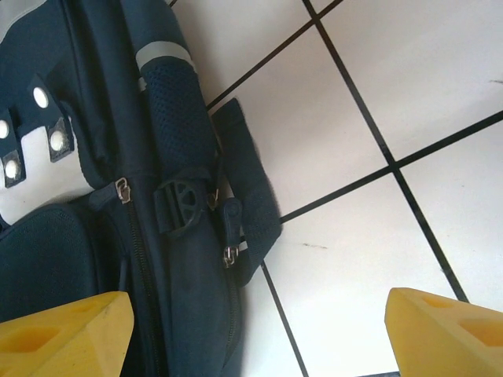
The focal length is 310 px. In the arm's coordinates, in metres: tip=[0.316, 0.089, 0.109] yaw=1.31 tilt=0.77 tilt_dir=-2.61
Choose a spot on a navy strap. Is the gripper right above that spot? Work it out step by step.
Navy strap: pixel (245, 173)
Going straight down, the gripper lands at: (357, 258)
Offset right in the picture ≈ -0.072 m
Offset up in the picture ≈ 0.053 m
Picture right, in the arm's axes = (cos(yaw), sin(yaw)) = (cos(1.31), sin(1.31)) = (0.258, 0.966)
Picture up, in the arm's axes = (-sin(yaw), cos(yaw)) = (-0.966, 0.258)
Move = offset right * picture right + offset up * picture up = -0.072 * (0.258, 0.966) + 0.053 * (-0.966, 0.258) = (-0.070, -0.056) m
New position = tip + move = (0.316, 0.089) + (-0.070, -0.056) = (0.246, 0.033) m
Length of the move = sqrt((-0.070)^2 + (-0.056)^2) = 0.090 m
Lined up (within 0.02 m)? 0.090 >= 0.02, so no
